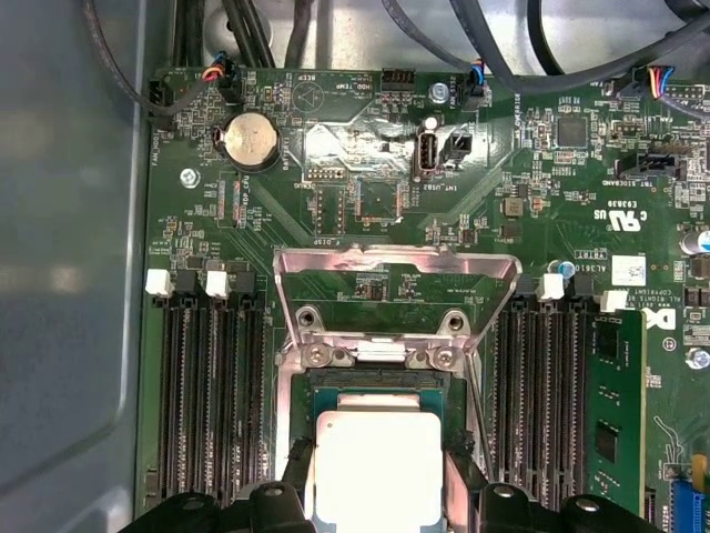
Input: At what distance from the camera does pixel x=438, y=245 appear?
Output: 0.17 meters.
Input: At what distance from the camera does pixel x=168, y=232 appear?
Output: 0.17 meters.
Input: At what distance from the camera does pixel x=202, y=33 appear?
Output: 0.19 meters.
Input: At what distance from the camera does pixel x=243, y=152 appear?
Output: 0.16 meters.
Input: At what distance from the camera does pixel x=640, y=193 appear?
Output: 0.17 meters.
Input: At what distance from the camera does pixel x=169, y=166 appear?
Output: 0.17 meters.
